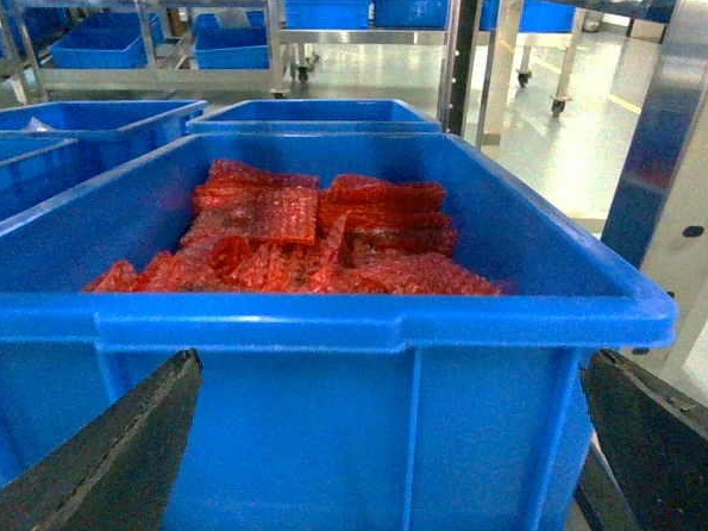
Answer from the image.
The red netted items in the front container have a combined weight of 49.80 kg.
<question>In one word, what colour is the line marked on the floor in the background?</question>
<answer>Yellow</answer>
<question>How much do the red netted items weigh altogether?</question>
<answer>The red netted items weigh 49.80 kg altogether.</answer>
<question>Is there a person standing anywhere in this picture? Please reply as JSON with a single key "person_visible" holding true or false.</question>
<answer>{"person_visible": false}</answer>
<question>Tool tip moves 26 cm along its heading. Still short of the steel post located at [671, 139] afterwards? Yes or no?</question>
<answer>No</answer>
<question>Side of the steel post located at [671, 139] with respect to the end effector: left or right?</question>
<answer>right</answer>
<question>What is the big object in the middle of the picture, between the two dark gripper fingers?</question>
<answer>It is a large blue plastic bin.</answer>
